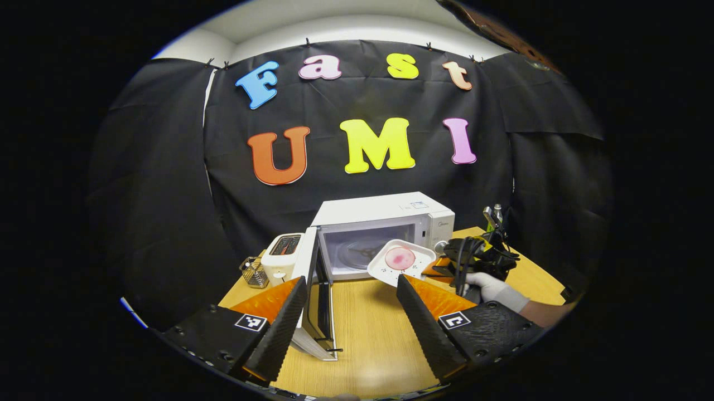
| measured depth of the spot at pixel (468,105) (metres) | 0.71 |
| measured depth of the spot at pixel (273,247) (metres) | 0.48 |
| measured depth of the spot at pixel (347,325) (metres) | 0.34 |
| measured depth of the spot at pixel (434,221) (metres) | 0.43 |
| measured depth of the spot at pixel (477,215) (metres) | 0.87 |
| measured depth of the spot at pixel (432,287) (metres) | 0.11 |
